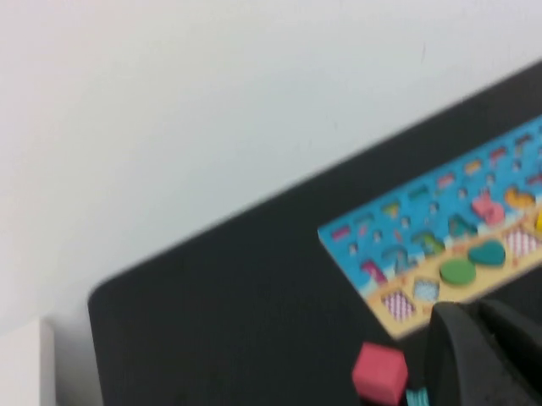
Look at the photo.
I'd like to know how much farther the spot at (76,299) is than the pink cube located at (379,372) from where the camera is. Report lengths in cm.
19.6
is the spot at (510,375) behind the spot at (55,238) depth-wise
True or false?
false
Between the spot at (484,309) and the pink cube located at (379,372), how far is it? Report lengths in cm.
36.3
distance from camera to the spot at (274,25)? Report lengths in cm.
55.9
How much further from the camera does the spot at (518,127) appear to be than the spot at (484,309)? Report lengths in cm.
55.0
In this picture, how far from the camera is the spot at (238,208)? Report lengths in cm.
67.3
